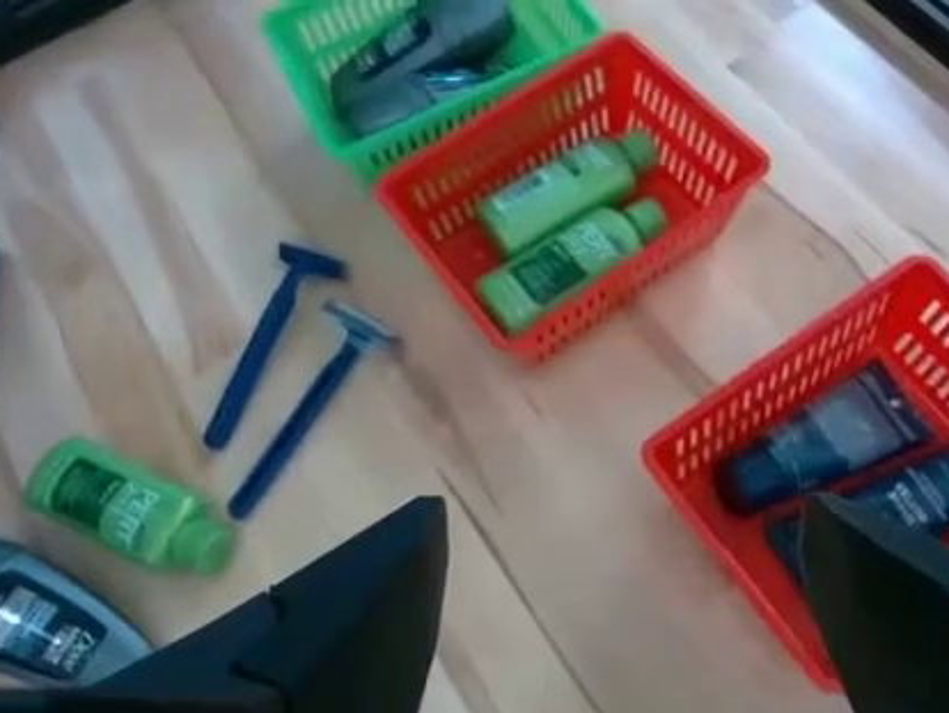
[request] How wide should I open the fingers to get around the green tube at <147, 516>?
[reply] Roughly 1.4 inches.
[request] Of the two, the green tube at <147, 516> and the red basket at <610, 92>, which is closest to the camera?
[reply] The green tube.
[request] wondering how long the green tube at <147, 516> is
[reply] Roughly 3.9 inches.
[request] What's the length of the vector from the green tube at <147, 516> to the red basket at <610, 92>?
[reply] Roughly 12.0 inches.
